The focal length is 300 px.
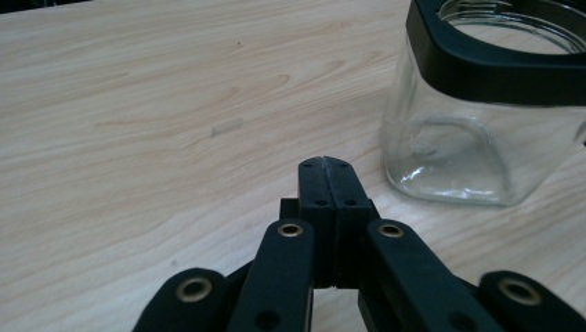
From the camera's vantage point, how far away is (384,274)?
6.3cm

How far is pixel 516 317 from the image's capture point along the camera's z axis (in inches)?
1.96

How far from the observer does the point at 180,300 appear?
0.054m

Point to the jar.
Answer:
[477,125]

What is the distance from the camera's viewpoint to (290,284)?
56 mm

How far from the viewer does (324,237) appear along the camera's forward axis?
8.5 centimetres

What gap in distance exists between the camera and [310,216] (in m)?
0.084

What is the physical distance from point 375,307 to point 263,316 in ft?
0.105

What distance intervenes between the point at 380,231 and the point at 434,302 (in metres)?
0.024

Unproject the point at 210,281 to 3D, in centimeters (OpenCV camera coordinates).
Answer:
(-1.6, 2.3, 6.0)

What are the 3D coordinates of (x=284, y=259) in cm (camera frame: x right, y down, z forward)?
(-0.2, 2.0, 6.3)

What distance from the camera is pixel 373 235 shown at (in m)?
0.072

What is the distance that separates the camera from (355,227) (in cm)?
8.4
